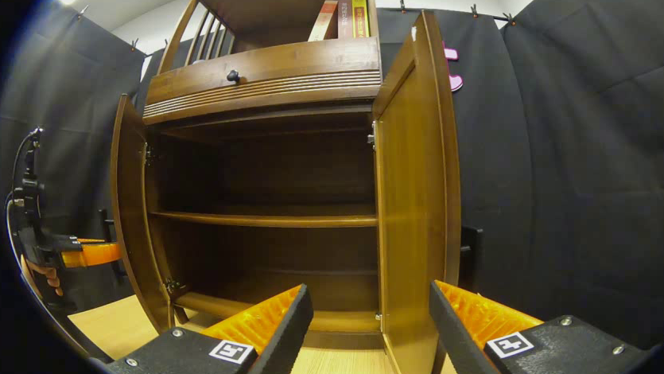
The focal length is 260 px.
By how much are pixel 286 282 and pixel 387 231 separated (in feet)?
1.88

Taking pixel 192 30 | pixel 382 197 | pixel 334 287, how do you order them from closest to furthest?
pixel 382 197, pixel 334 287, pixel 192 30

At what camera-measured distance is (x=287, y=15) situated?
2.629ft

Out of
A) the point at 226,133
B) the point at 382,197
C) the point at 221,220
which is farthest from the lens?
the point at 226,133

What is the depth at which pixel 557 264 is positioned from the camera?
0.67 meters

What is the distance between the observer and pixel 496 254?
2.946 feet

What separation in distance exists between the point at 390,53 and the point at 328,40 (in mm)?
689

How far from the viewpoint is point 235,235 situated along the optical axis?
37.56 inches

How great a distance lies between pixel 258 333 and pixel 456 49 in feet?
4.28

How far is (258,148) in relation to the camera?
34.68 inches

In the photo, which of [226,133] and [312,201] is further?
[312,201]

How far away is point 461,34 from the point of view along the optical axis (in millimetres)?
920

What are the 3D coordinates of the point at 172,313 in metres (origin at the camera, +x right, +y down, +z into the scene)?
(-0.471, 0.419, 0.541)

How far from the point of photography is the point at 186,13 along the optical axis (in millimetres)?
539

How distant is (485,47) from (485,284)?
50.47 inches

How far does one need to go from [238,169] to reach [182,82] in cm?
45.3

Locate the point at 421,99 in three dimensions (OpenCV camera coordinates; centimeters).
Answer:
(6.9, -7.8, 18.0)

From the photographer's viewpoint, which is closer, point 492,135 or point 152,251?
point 152,251

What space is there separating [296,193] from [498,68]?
1.10 metres

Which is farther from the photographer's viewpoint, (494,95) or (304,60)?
(494,95)

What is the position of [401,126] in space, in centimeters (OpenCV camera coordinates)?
(7.4, -7.3, 26.0)

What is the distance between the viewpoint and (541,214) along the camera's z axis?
2.625 ft

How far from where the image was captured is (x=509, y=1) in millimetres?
1170
